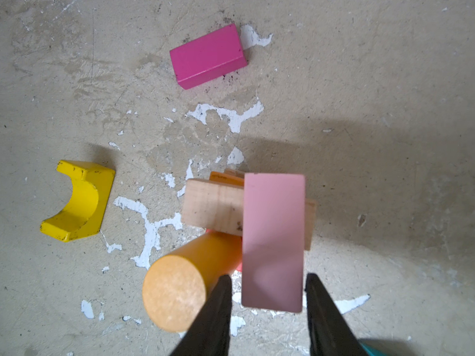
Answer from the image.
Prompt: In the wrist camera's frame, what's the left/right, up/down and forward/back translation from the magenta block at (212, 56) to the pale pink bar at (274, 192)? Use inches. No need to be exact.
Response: right by 2, then down by 4, then back by 3

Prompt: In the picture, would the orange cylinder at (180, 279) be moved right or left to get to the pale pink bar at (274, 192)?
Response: right

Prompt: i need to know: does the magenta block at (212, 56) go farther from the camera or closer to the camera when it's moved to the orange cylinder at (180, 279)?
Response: closer

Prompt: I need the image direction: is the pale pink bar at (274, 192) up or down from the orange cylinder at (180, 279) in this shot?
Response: up

